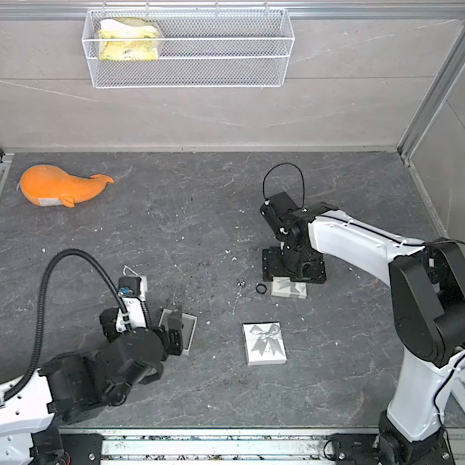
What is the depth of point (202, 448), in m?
0.774
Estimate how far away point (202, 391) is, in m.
0.824
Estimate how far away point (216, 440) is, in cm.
78.0
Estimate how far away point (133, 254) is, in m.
1.018
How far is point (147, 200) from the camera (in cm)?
111.7
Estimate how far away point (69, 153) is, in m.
1.234
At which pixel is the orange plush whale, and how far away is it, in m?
(49, 186), 1.056 m
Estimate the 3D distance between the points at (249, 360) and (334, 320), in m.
0.217
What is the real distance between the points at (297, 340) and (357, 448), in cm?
20.8
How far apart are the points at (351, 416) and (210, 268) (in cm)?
39.4
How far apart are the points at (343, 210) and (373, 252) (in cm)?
54.8
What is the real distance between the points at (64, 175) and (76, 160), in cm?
12.9
